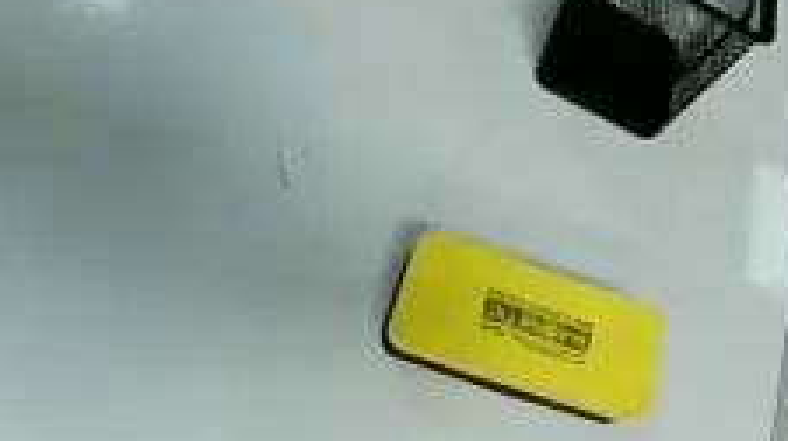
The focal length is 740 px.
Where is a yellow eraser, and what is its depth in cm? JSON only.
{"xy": [527, 330], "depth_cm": 28.3}
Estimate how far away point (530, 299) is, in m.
0.288
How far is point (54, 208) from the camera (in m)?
0.269
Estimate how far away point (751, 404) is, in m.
0.325
